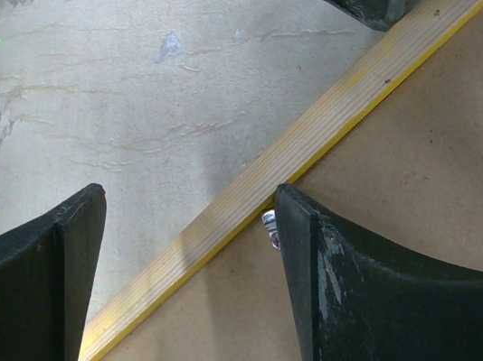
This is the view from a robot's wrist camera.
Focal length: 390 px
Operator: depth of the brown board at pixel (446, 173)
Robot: 12.5 cm
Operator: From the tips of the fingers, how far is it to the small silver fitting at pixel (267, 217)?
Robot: 3.3 cm
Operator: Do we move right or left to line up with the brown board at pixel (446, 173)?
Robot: Right
